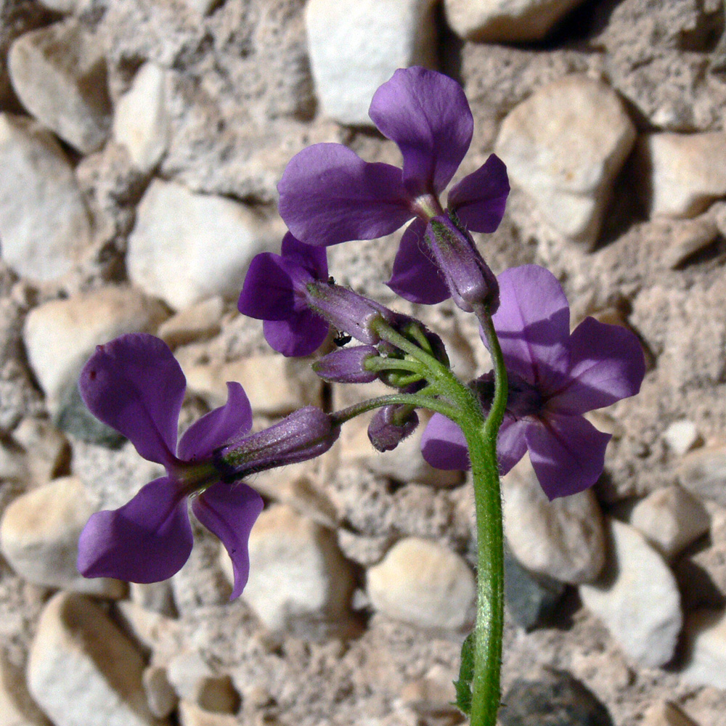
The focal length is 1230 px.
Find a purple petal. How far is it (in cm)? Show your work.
Position in the image: (341, 196)
Opposite edges: (277, 187), (409, 206)
Apparent size = sqrt((409 - 277)^2 + (206 - 187)^2) = 133 px
Actual size: about 1.1 cm
Distance = focal length * actual size / apparent size = 1230 * 1.1 / 133 = 10.2 cm
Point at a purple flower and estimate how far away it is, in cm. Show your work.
Position in the image: (189, 464)
Opposite edges: (162, 342), (180, 566)
Apparent size = sqrt((180 - 162)^2 + (566 - 342)^2) = 225 px
Actual size: about 1.9 cm
Distance = focal length * actual size / apparent size = 1230 * 1.9 / 225 = 10.4 cm
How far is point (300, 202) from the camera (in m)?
0.099
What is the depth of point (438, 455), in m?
0.111
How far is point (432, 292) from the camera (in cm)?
11.1
